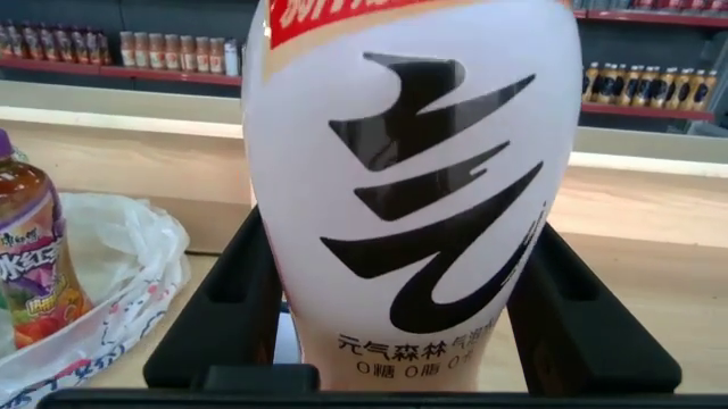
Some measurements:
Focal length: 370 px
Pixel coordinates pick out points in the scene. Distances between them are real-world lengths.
the point at x=578, y=228 → the point at x=199, y=323 length:
66.1 cm
measured depth of the point at x=23, y=281:
28.4 cm
depth of the point at x=578, y=228:
60.9 cm
Distance (the point at x=436, y=361, the point at x=684, y=297):
58.2 cm
depth of the point at x=196, y=181:
60.9 cm
the point at x=126, y=311 depth (from camera):
34.3 cm
the point at x=684, y=297 distance from lens:
49.3 cm
